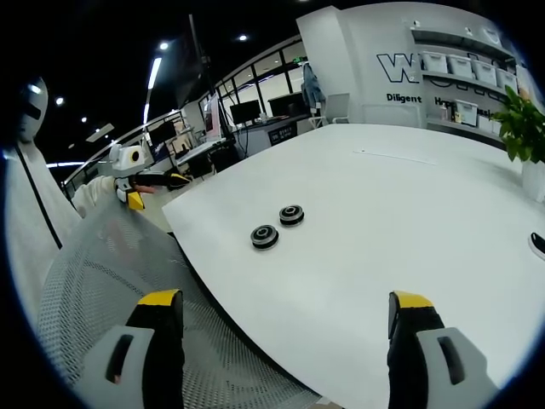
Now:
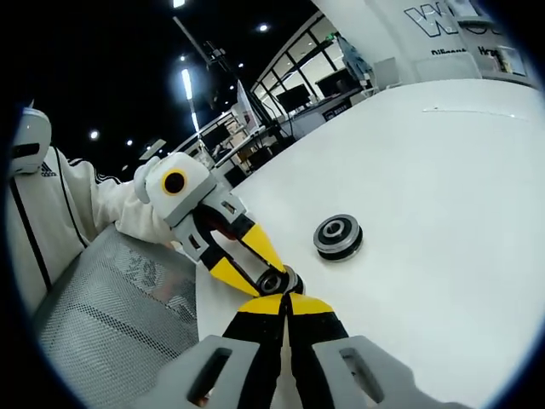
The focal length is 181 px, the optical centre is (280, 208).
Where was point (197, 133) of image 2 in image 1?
[144, 125]
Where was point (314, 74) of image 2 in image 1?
[270, 92]
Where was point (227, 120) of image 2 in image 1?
[174, 118]
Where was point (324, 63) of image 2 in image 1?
[282, 83]
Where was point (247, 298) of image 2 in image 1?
hidden
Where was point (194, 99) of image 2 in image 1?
[154, 90]
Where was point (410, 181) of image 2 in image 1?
[328, 193]
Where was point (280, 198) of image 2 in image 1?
[244, 197]
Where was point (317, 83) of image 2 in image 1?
[269, 100]
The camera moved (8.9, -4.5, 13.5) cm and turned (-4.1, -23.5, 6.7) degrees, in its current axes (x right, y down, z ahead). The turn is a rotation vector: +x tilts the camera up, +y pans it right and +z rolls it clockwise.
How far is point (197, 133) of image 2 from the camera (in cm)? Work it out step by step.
Same point in image 1: (144, 125)
Lens distortion: too large to triangulate
Depth ≈ 511.5 cm
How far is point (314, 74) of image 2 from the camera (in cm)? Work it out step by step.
Same point in image 1: (270, 92)
Lens distortion: too large to triangulate
Depth ≈ 330.6 cm
